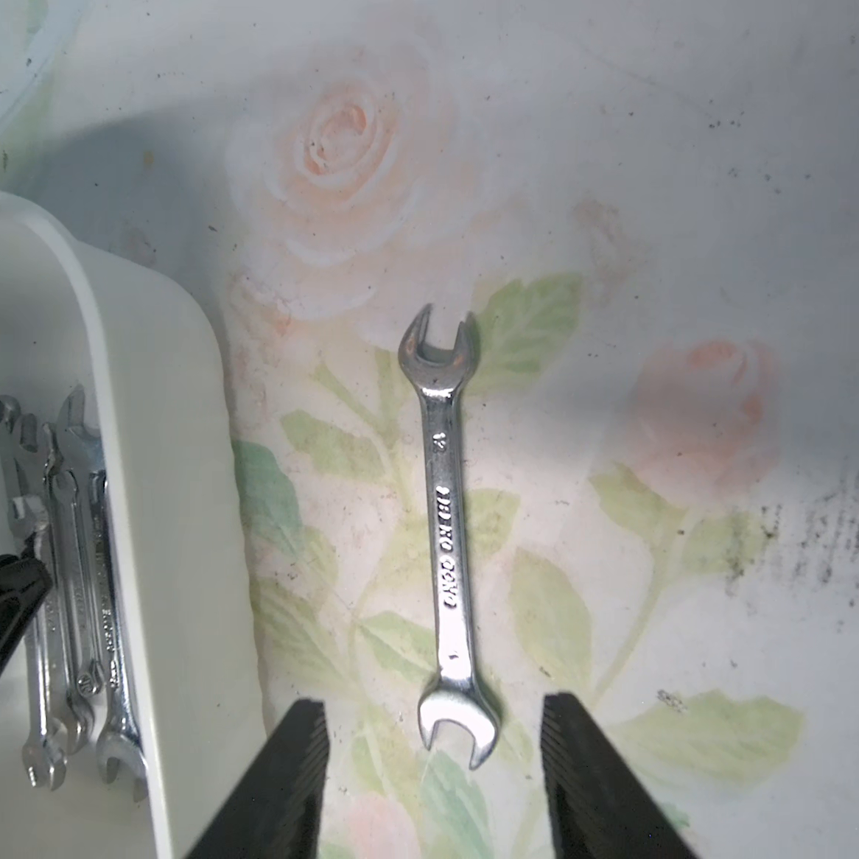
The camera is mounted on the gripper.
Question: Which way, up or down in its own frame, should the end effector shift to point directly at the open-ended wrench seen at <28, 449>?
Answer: Go down.

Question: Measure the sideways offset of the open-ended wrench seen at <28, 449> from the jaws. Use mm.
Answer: Roughly 190 millimeters left.

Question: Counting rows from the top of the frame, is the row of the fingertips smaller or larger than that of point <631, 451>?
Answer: The row number is larger for the fingertips.

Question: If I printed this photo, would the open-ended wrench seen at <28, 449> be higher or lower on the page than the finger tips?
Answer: The open-ended wrench seen at <28, 449> is higher in the photo.

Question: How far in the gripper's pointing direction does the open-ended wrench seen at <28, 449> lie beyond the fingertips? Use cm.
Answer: Roughly 14.6 centimeters ahead of the tips.

